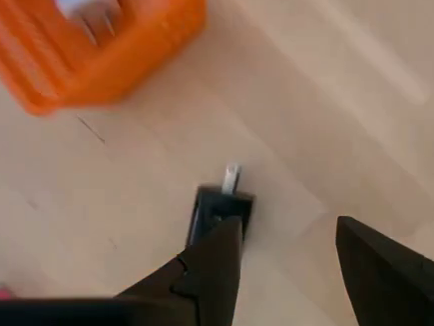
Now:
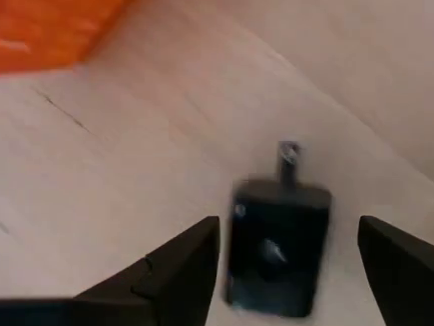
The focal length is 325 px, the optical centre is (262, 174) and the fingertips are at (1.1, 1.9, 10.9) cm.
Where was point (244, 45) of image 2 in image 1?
[211, 101]
